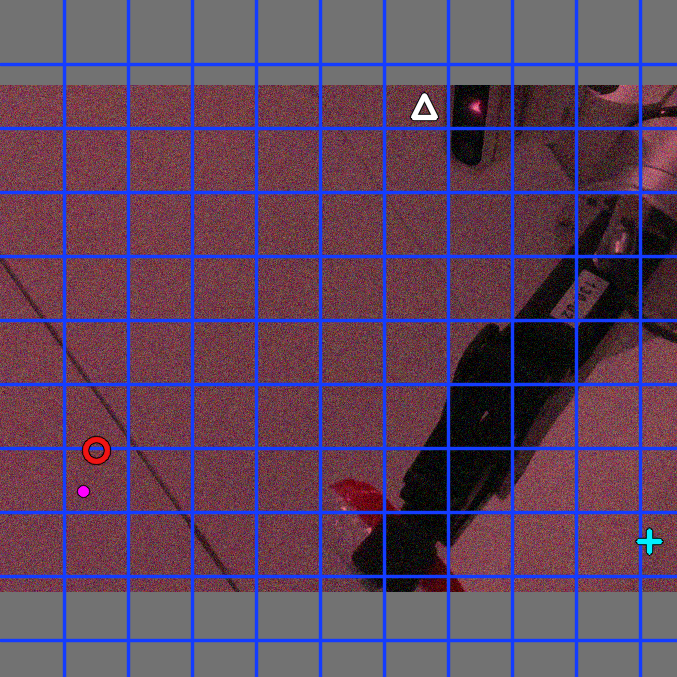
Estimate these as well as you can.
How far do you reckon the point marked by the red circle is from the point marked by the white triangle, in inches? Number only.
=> 20.6
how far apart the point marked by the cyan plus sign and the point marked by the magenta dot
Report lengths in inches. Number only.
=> 16.6
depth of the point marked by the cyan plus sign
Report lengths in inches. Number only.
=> 21.7
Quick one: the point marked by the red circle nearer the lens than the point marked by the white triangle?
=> yep
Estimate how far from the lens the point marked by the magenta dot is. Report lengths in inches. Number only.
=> 16.5
